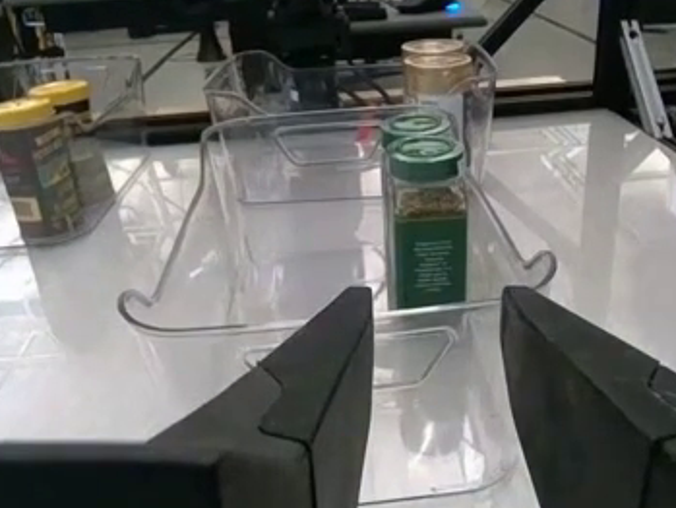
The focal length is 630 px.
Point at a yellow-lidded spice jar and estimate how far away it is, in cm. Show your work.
Pixel: (30, 136)
Edges: (17, 99), (61, 236)
Size in pixels = √((61 − 17)² + (236 − 99)²) = 144 px
Physical size ≈ 11.5 cm
Depth = focal length × physical size ÷ size in pixels = 630 × 11.5 ÷ 144 = 50.3 cm
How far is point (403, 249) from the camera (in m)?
0.356
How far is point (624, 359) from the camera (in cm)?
7.6
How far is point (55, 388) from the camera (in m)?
0.350
